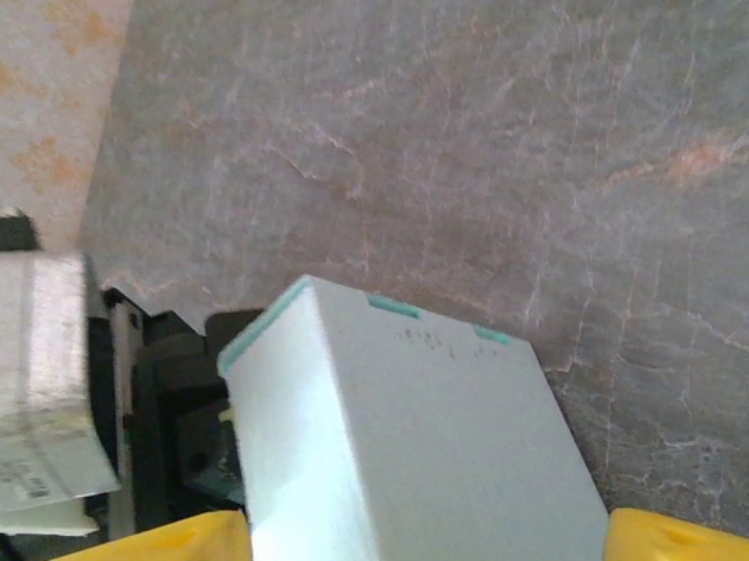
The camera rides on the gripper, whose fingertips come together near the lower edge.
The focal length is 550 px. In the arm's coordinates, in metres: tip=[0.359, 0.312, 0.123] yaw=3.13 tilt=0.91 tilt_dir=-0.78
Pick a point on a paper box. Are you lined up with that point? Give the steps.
Paper box: pixel (420, 489)
Where the gripper would land if lowered vertically: (649, 474)
Offset right in the picture ~ -0.016 m
Offset up in the picture ~ 0.005 m (as if seen from straight overhead; perspective puts the point's pixel below the landing spot)
Picture right, in the arm's axes = (cos(yaw), sin(yaw)) = (cos(3.13), sin(3.13)) = (-1.000, 0.012)
Picture up, in the arm's axes = (-sin(yaw), cos(yaw)) = (-0.012, -1.000)
Move = offset right * picture right + offset up * picture up = -0.016 * (-1.000, 0.012) + 0.005 * (-0.012, -1.000) = (0.016, -0.005) m
New position = tip + move = (0.359, 0.312) + (0.016, -0.005) = (0.375, 0.307) m
Length of the move = sqrt(0.016**2 + (-0.005)**2) = 0.017 m
Lined up (within 0.02 m)? 0.017 < 0.02, so yes
